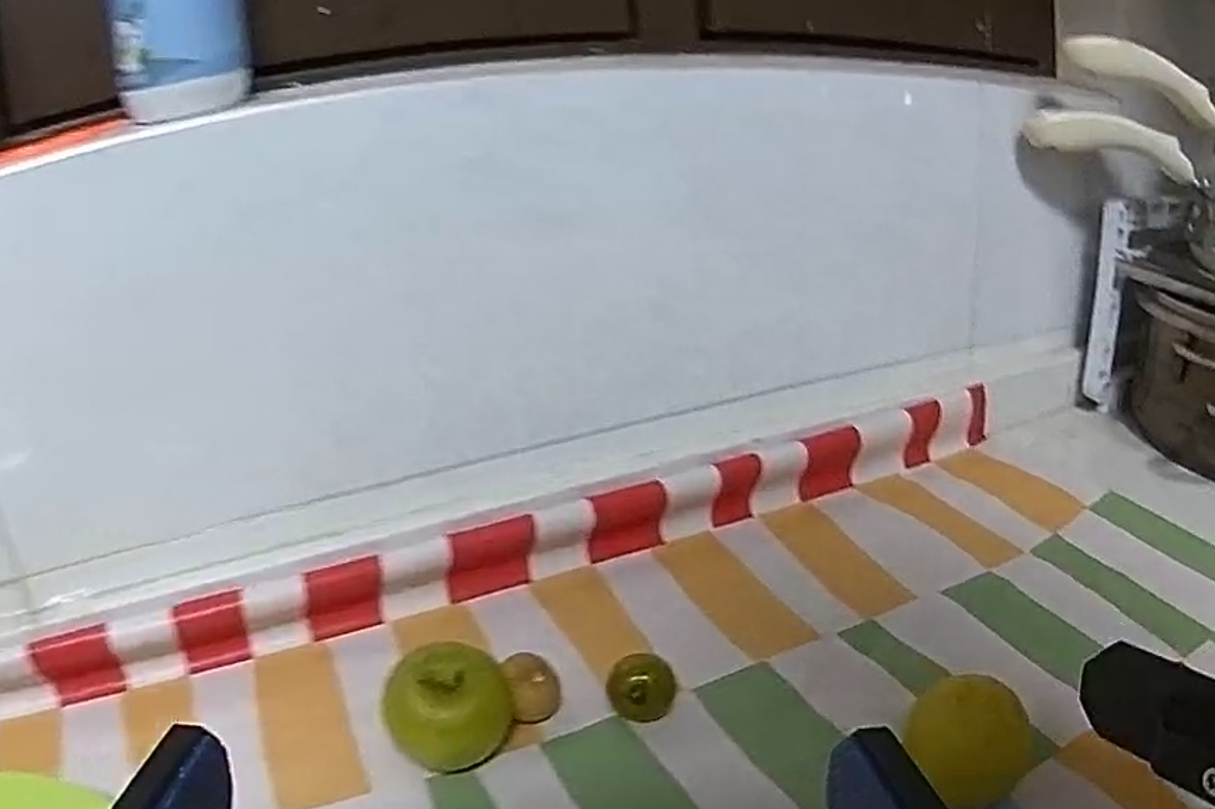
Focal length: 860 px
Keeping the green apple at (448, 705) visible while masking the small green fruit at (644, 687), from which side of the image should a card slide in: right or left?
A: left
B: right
B
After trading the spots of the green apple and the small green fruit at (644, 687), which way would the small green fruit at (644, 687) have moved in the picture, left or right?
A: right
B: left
B
